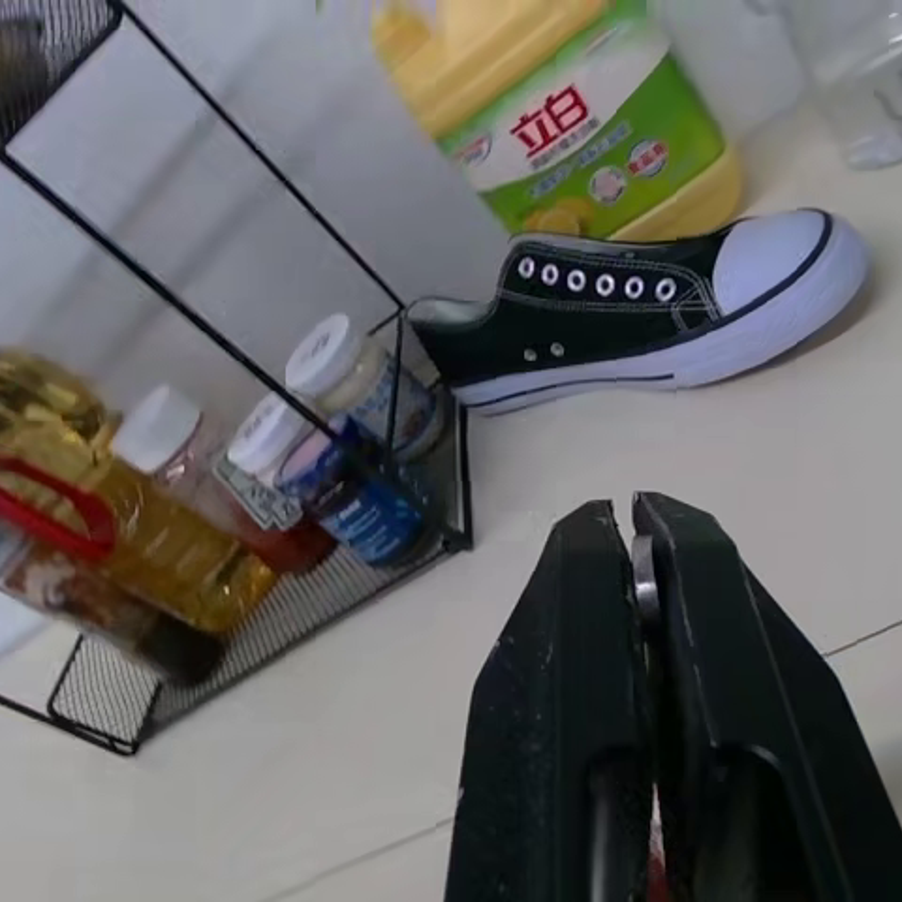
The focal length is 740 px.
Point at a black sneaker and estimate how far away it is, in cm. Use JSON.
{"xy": [643, 301], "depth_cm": 37.1}
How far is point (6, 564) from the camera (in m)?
0.441
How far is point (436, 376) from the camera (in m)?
0.528
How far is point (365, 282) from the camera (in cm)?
57.5
